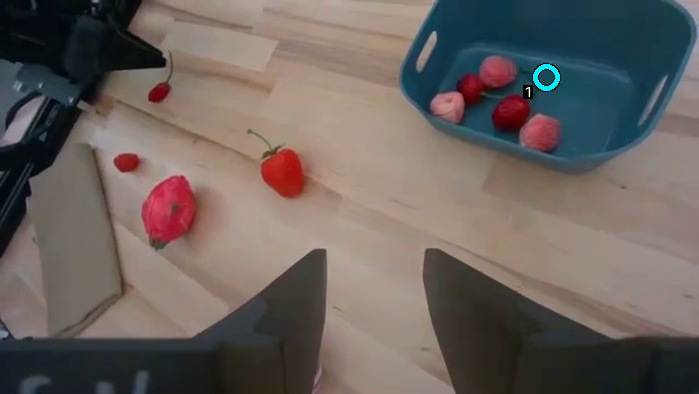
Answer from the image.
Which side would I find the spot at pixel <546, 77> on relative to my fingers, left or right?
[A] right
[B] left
A
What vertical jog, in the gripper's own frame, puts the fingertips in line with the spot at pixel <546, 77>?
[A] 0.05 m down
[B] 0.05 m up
B
